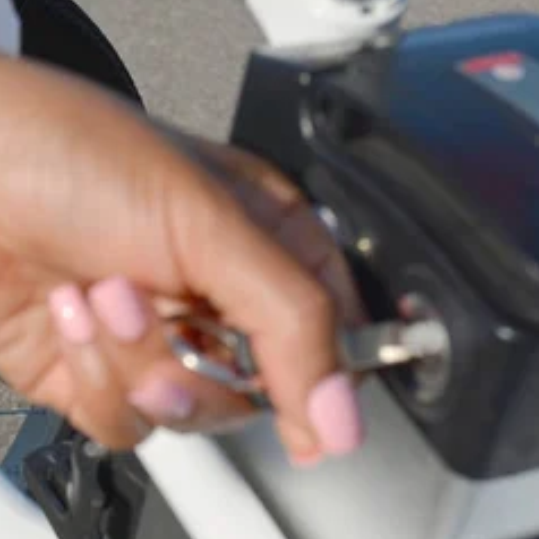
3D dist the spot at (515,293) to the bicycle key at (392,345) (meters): 0.034
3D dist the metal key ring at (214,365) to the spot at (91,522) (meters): 0.190
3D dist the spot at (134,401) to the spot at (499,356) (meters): 0.094
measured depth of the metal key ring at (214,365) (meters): 0.566
